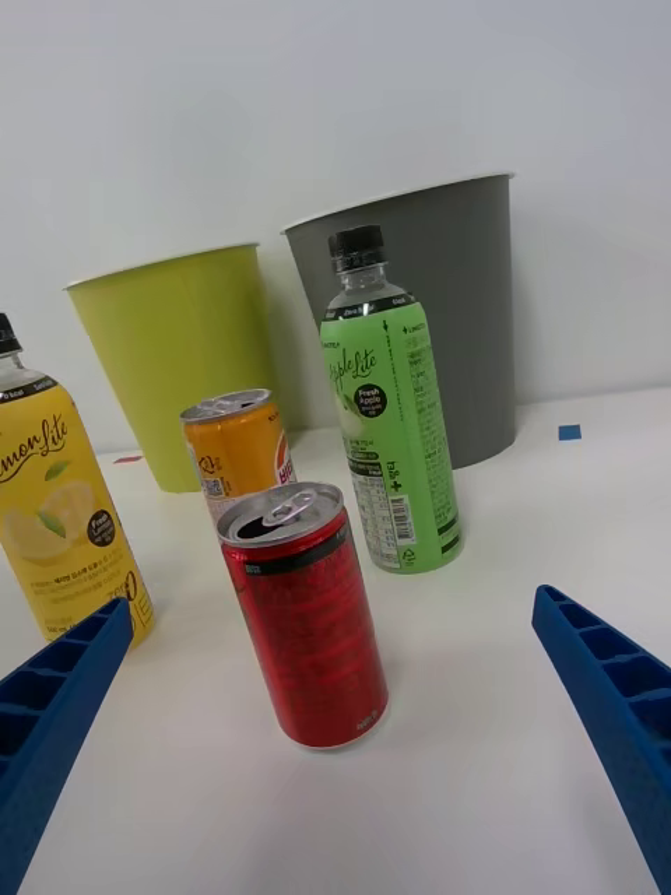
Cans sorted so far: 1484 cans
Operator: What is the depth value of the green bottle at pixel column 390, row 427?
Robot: approximately 312 mm
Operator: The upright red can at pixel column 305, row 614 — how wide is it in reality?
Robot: approximately 50 mm
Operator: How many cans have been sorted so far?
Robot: 1484 cans
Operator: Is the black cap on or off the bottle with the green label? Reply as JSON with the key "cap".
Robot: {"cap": "on"}
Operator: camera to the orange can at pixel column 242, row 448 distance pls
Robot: approximately 284 mm
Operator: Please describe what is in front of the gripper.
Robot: Two drink cans, one red and one orange, stand on a white surface with a yellow-labelled bottle and a green-labelled bottle. Behind them are a yellow-green bin and a dark grey bin against a white wall. Blue gripper fingers show at the left and right edges.
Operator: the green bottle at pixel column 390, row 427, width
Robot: approximately 61 mm
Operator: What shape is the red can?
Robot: A cylinder
